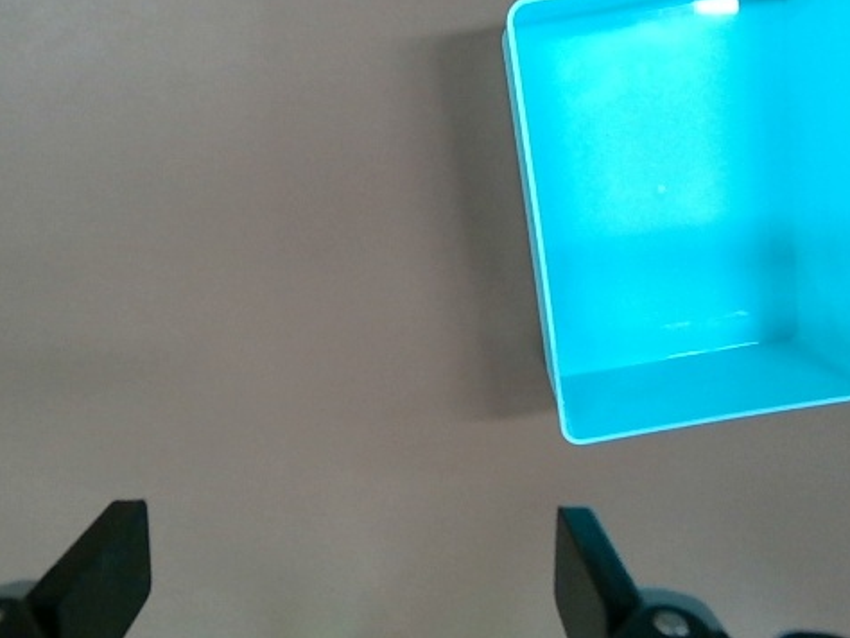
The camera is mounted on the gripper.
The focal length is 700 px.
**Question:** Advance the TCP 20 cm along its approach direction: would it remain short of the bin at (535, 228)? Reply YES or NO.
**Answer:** YES

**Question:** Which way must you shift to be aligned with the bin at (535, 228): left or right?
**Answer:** Right

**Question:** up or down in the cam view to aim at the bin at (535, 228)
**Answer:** Up

